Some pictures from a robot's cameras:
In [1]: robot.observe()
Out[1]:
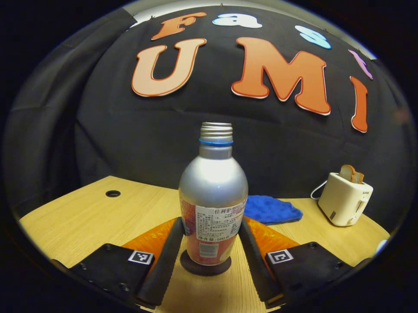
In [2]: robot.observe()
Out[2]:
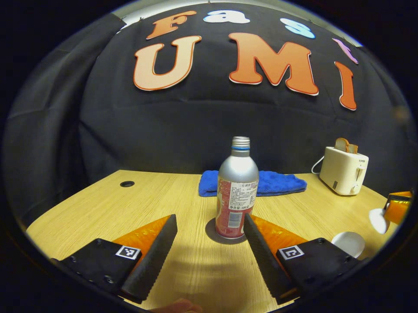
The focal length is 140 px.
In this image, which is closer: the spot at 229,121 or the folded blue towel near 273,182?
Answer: The folded blue towel near 273,182.
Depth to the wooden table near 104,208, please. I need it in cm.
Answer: Around 22.5 centimeters.
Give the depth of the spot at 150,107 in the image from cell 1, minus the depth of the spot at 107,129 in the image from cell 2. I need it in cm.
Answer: -5.9 centimeters.
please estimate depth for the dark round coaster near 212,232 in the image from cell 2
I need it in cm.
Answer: Around 19.5 centimeters.
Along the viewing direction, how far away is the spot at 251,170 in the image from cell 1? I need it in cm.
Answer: Around 37.9 centimeters.
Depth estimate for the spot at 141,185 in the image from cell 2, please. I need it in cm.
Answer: Around 36.0 centimeters.
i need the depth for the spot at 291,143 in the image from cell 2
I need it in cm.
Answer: Around 41.4 centimeters.
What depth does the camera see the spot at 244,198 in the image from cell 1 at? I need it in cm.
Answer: Around 10.4 centimeters.
